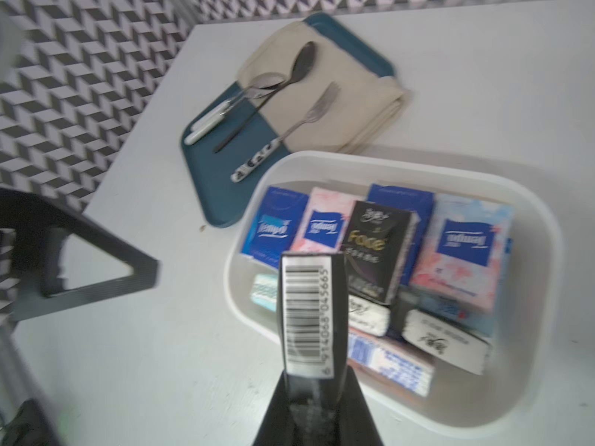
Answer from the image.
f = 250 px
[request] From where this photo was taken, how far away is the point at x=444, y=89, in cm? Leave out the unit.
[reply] 29.1
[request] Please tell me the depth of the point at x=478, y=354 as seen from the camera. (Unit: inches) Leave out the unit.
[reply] 5.8
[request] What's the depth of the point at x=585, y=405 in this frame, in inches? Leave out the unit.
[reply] 6.7
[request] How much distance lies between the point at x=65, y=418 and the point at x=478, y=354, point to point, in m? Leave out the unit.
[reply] 0.496
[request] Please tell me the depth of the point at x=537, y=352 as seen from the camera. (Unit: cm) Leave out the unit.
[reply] 13.9
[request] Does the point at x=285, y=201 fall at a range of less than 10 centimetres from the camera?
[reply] no
